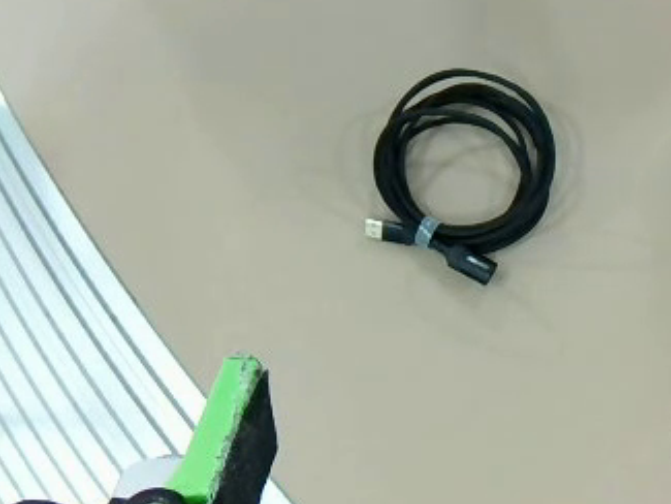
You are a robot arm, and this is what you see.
**Question:** Depth of the point at (248, 9) from the viewer? Roughly is fine.
**Answer:** About 0.59 meters.

**Question:** Measure the straight-line distance from the point at (197, 209) to the point at (457, 228). Roughly is fine.
**Answer:** About 0.20 meters.

**Question:** Which is nearest the camera out of the point at (197, 209) and the point at (475, 445)?
**Answer:** The point at (475, 445).

**Question:** Please report the distance between the lens and the point at (508, 339). Roughly is fine.
**Answer:** About 0.49 meters.

